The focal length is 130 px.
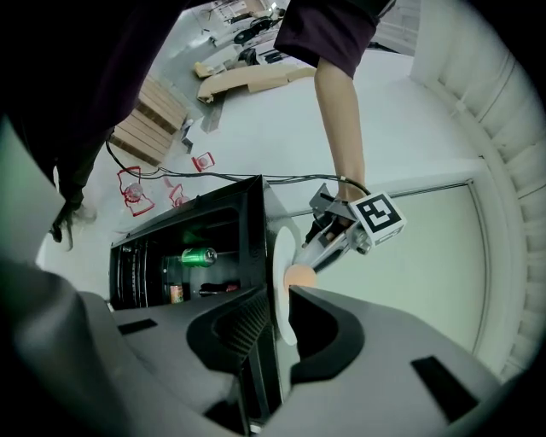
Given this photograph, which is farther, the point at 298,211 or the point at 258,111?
the point at 258,111

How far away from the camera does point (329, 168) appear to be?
0.663 meters

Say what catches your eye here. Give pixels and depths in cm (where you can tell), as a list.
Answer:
- green can [199,255]: 33.8 cm
- shelf [249,226]: 14.1 cm
- plate [279,277]

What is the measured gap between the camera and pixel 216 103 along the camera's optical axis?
1.140m

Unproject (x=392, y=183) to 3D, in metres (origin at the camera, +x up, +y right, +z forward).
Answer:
(0.186, 0.630, 0.548)

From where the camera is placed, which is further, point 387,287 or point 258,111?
point 258,111

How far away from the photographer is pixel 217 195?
6.86 inches

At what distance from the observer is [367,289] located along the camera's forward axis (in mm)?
613

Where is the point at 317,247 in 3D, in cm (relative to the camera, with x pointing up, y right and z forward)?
(-4.5, 6.7, 19.6)

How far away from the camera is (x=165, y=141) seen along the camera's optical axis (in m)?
0.755

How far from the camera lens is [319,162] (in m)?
0.690

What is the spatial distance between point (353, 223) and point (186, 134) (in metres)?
1.446

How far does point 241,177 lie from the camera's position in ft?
2.606

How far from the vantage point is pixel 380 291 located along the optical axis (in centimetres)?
58.1

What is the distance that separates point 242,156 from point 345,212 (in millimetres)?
844

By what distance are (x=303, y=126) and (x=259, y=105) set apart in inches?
22.36

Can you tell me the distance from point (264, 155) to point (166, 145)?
0.815m

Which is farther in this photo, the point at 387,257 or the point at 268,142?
the point at 268,142
